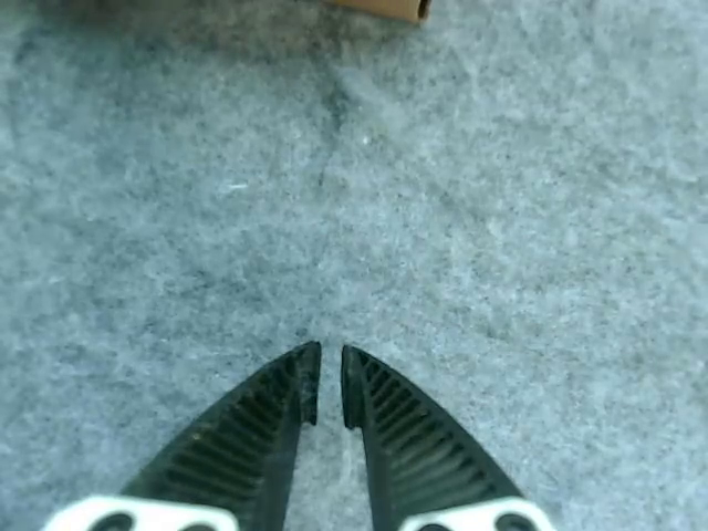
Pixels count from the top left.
> Measure the spot at pixel (426, 210) to the spot at pixel (310, 329), straight line. I need it in metres. Tell me briefly.
Close to 0.046 m.
> Could you estimate how far the spot at pixel (87, 132) is from the camera in metres? Tell me briefly.
The camera is 0.137 m from the spot at pixel (87, 132).
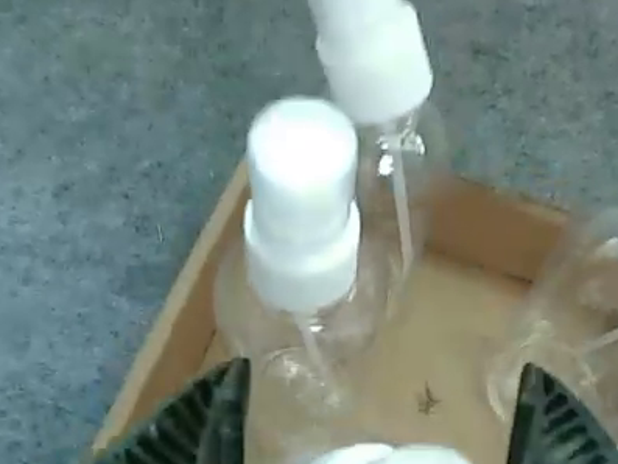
> Measure the spot at pixel (534, 144) to the spot at pixel (422, 305), straight line. I need it in metres. Tell me briefly.
Close to 0.088 m.
> Could you estimate how far the spot at pixel (422, 305) is from the camera in metres? Tell me briefly.
The camera is 0.252 m from the spot at pixel (422, 305).
